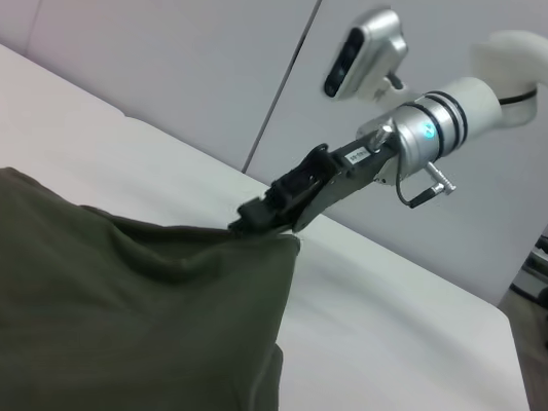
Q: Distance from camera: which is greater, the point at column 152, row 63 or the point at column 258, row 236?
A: The point at column 152, row 63 is the more distant one.
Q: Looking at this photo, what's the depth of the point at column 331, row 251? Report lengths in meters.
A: The camera is 0.747 m from the point at column 331, row 251.
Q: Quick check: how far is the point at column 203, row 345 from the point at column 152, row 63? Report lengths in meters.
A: The distance is about 0.554 m.
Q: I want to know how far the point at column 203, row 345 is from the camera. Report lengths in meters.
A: Close to 0.428 m.
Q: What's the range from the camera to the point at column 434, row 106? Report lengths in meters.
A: Maybe 0.549 m.
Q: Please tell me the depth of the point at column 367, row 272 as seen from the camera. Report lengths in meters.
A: About 0.733 m.
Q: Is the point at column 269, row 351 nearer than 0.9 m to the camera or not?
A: Yes.
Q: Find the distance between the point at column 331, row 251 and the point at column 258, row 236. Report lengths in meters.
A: My estimate is 0.235 m.
